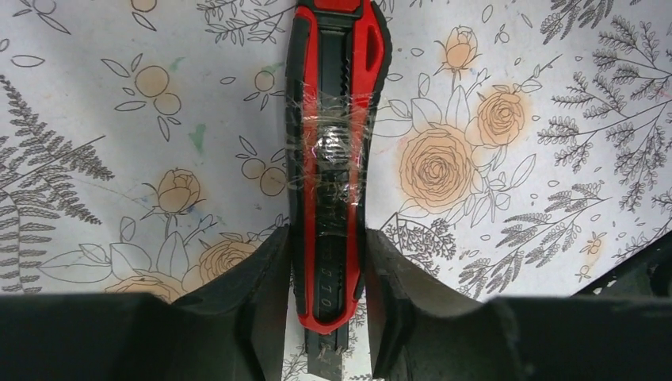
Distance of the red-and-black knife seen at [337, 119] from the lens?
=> 5.1 in.
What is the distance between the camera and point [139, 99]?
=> 5.2 in.
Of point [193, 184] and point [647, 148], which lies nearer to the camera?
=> Point [193, 184].
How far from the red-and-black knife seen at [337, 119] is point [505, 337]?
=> 4.0 in.
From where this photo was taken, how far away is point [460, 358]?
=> 2.1 in.
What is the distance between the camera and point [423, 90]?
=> 6.2 in.
